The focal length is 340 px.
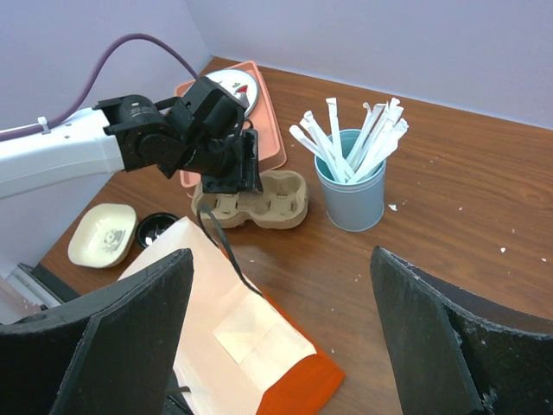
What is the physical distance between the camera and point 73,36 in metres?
0.683

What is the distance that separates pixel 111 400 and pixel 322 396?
43.2cm

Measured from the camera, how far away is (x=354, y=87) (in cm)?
79.4

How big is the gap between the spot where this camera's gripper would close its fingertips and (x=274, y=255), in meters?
0.490

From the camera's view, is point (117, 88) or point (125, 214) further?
point (117, 88)

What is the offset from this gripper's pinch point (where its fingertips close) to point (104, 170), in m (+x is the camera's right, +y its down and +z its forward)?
(-0.198, -0.065, 0.229)

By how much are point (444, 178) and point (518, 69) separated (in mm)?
217

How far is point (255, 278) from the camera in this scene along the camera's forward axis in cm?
62.2

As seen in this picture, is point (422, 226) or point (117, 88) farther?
point (117, 88)

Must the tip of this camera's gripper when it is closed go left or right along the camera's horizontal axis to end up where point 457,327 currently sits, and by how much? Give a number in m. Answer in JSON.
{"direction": "right", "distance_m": 0.040}

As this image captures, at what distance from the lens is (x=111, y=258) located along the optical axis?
696 mm

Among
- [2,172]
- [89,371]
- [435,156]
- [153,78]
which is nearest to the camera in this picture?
[89,371]

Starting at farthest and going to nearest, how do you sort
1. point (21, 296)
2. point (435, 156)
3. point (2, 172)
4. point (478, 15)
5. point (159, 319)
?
point (435, 156) → point (478, 15) → point (21, 296) → point (2, 172) → point (159, 319)

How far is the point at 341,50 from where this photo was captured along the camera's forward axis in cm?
73.9

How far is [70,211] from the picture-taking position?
0.809m

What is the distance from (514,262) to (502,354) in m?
0.577

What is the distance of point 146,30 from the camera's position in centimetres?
81.1

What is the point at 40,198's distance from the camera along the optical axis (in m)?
0.742

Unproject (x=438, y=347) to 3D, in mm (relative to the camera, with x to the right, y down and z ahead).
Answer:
(39, 34, 84)

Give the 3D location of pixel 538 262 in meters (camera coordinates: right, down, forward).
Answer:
(0.399, 0.077, 0.524)

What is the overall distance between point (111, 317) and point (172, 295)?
4.2 centimetres

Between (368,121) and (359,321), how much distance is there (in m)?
0.312

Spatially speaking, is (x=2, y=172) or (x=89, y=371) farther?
(x=2, y=172)

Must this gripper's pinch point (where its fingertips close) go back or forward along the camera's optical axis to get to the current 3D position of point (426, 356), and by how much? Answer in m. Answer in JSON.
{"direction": "back", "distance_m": 0.058}

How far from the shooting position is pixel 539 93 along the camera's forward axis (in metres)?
0.591

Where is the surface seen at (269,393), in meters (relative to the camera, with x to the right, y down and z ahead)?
(-0.012, 0.153, 0.285)

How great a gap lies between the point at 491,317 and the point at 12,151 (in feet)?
1.320
